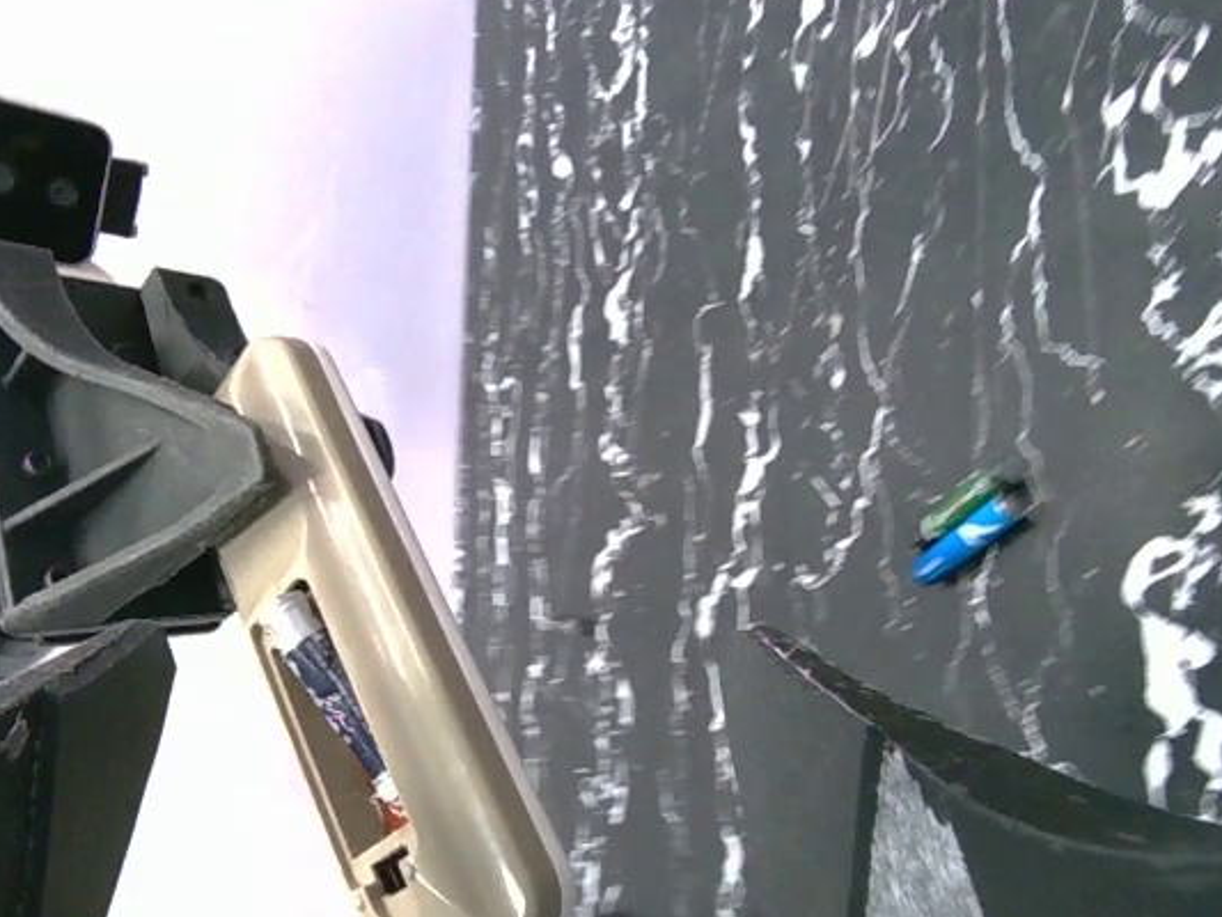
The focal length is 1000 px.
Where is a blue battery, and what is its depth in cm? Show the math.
Location: (987, 526)
Endpoints: (915, 581), (1026, 495)
Size in the image = sqrt((1026 - 915)^2 + (581 - 495)^2) = 140 px
True size ≈ 4.5 cm
Depth = focal length * true size / size in the image = 1000 * 4.5 / 140 = 32.1 cm
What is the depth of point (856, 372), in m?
0.383
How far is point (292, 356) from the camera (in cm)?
20.4
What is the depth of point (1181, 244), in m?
0.267
